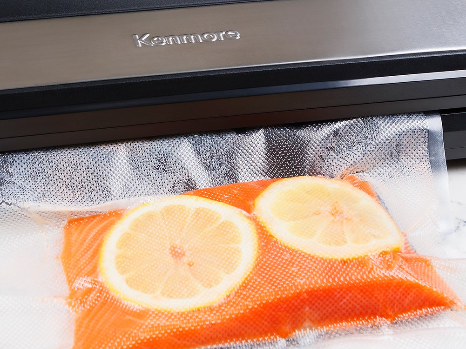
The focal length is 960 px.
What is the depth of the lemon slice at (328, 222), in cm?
57.5
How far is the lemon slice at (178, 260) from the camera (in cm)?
55.3
